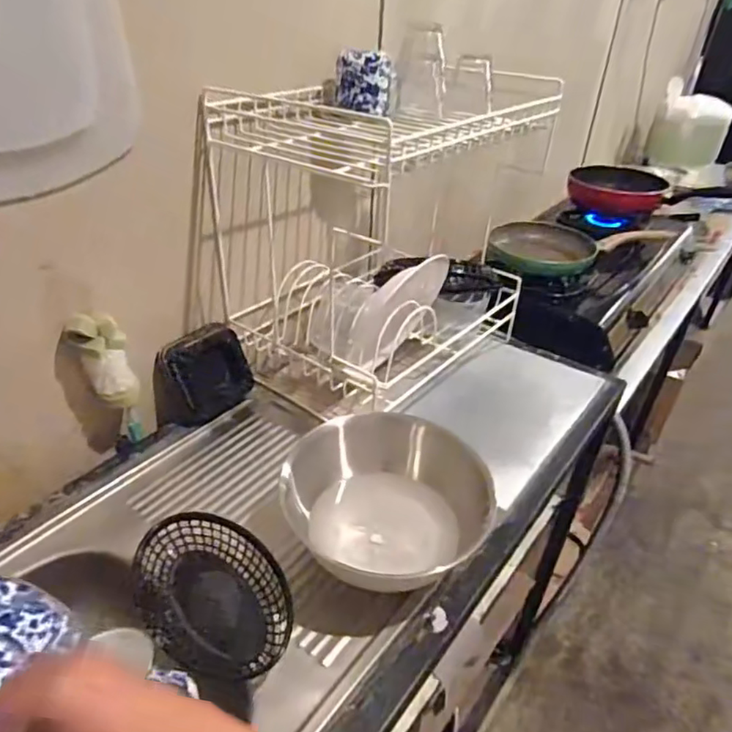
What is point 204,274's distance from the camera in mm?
833

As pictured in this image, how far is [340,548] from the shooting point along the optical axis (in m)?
0.674

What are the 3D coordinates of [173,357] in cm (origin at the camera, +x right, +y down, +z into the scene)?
(-27.4, -1.2, 80.6)

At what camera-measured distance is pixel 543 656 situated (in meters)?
1.554

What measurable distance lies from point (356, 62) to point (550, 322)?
2.147 ft

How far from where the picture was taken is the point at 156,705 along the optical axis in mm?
347

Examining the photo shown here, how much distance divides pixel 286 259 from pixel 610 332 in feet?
2.130

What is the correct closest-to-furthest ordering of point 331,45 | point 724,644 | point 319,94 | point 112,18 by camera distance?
point 112,18, point 319,94, point 331,45, point 724,644

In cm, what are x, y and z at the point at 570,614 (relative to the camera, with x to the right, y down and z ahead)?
(58.1, 71.0, 163.6)

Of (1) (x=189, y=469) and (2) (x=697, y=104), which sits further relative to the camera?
(2) (x=697, y=104)

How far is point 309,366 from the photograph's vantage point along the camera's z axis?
0.868 metres

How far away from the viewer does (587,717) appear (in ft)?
4.740

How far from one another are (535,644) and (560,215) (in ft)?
3.839

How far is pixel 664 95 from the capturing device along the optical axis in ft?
7.466

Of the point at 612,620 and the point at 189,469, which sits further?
the point at 612,620

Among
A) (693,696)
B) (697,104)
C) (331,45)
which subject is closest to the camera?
(331,45)

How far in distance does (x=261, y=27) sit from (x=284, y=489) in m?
0.732

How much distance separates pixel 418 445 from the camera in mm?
632

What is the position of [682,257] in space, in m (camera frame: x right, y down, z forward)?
(0.774, -0.264, 1.448)

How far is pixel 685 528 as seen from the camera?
192.6 centimetres

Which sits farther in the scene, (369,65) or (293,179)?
(293,179)

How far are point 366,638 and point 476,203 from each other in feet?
4.162

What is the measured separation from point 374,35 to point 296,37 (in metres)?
0.128
